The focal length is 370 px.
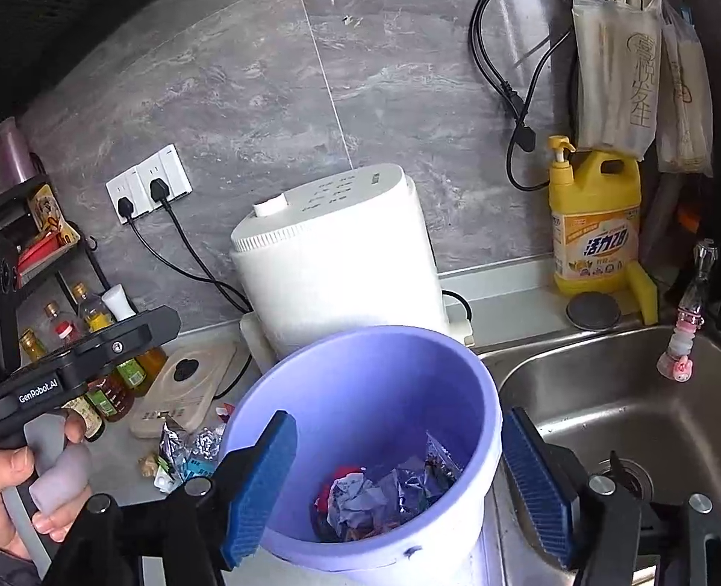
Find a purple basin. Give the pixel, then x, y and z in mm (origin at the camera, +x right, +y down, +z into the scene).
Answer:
(374,379), at (12, 76, 321)

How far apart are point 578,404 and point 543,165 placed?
1.186ft

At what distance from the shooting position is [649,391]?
1.404ft

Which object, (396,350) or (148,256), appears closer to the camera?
(396,350)

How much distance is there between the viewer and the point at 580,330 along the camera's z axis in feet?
1.434

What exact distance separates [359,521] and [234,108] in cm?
53.9

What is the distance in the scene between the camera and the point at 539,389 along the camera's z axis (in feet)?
1.487

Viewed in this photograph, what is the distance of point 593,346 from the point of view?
427mm

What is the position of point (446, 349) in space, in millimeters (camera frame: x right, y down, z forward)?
(62, 41, 261)

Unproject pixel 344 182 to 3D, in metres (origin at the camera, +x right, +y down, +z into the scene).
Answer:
(-0.020, -0.127, 0.413)

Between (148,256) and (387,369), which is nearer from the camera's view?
(387,369)

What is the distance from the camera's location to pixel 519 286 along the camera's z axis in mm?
559

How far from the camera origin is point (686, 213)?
397 mm

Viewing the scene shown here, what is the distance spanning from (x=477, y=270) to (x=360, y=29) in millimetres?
405

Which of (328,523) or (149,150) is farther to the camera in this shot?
(149,150)

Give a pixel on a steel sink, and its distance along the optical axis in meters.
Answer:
[639, 421], 0.427 meters

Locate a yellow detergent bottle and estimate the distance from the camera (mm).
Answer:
(597, 223), 423 mm

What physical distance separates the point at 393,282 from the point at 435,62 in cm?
32.0

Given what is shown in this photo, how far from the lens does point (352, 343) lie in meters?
0.308

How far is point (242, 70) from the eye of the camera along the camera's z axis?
446 millimetres
